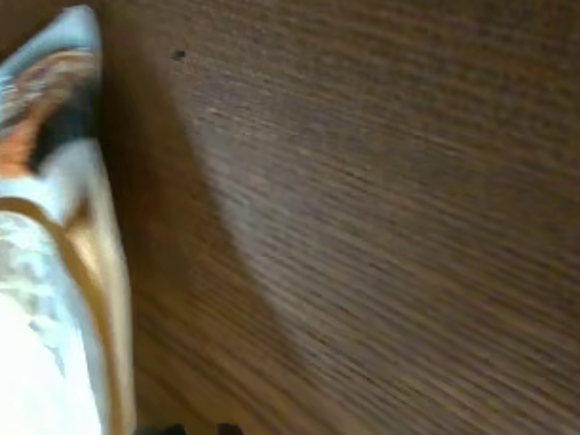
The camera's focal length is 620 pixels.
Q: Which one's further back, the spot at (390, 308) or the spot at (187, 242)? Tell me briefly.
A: I think the spot at (187, 242).
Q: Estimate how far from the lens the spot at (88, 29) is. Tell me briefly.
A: 156 millimetres from the camera.
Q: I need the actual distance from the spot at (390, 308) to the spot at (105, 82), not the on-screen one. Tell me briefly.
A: Best guess: 91 millimetres.
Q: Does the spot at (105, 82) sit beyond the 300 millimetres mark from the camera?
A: No
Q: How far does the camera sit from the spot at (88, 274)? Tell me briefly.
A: 147 millimetres from the camera.
